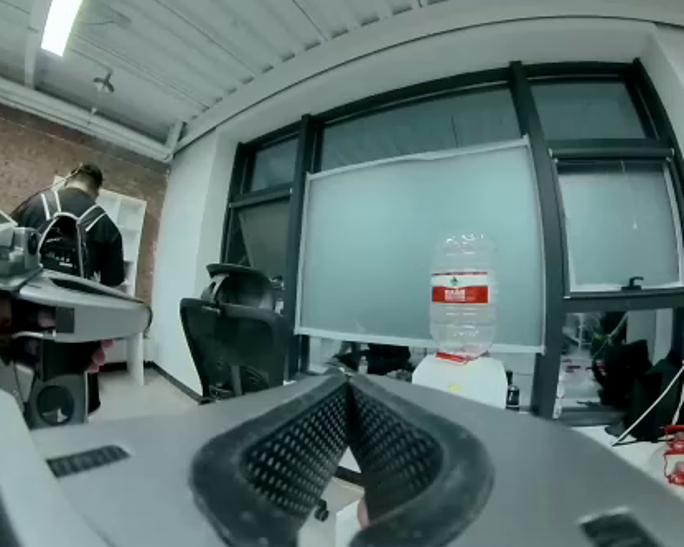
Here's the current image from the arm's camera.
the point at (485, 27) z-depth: 3.0 ft
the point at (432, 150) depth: 4.8 ft
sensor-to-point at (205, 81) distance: 5.5 ft
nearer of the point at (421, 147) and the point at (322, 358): the point at (421, 147)
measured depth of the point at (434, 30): 3.4 ft
